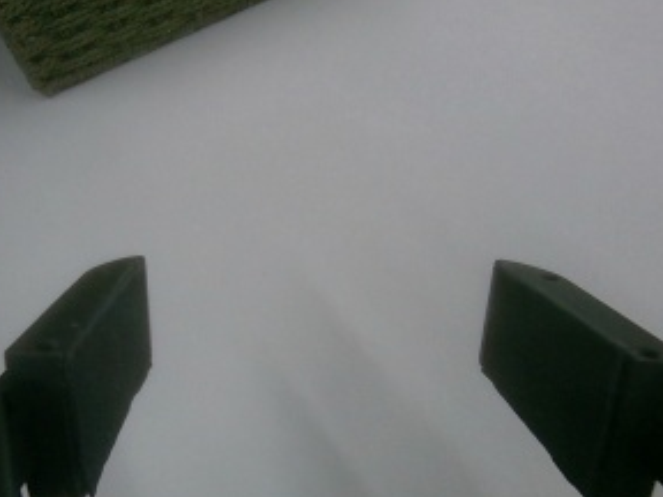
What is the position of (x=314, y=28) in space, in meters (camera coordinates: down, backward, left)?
(-0.145, -0.331, 0.012)

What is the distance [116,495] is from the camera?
165 millimetres

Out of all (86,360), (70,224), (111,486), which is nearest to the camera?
(86,360)

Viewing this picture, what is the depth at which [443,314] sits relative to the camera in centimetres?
20.6

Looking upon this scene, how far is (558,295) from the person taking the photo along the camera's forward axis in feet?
0.30

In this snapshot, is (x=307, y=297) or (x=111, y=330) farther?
(x=307, y=297)

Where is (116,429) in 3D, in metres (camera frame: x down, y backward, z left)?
(0.031, -0.080, 0.036)

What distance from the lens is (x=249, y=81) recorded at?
29.9cm

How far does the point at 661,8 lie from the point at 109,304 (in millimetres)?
375

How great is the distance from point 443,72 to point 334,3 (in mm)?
104

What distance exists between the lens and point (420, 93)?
11.35 inches

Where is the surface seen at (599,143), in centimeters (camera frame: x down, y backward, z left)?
(-5.1, -26.1, -12.9)

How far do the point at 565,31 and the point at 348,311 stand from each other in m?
0.23

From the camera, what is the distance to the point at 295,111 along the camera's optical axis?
0.28m

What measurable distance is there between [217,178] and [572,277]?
167 millimetres

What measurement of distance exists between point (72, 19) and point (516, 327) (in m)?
0.30

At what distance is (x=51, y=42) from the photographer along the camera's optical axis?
279 mm

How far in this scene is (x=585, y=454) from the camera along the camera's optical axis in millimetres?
81

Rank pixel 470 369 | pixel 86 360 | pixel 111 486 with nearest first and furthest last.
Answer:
pixel 86 360
pixel 111 486
pixel 470 369

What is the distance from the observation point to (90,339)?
71 mm

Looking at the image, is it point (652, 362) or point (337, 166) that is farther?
point (337, 166)

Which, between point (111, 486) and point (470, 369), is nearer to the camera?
point (111, 486)

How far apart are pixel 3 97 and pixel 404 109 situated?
251 mm
